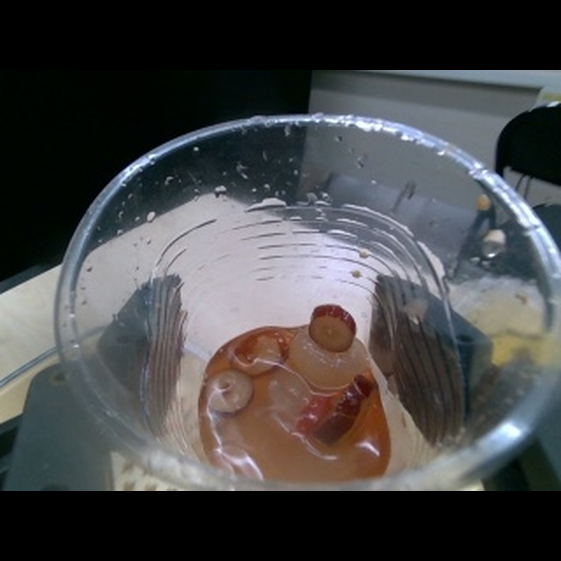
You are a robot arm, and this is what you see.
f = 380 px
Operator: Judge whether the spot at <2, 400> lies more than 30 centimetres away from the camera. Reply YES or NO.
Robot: NO
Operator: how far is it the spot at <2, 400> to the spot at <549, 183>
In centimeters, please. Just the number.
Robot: 100.0
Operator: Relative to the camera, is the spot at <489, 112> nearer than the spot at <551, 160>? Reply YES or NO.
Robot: NO
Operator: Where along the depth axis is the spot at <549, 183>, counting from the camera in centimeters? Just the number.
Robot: 84.6
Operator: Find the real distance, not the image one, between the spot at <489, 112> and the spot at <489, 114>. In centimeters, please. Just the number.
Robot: 0.5
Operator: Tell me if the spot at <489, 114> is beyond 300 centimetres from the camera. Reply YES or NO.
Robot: NO
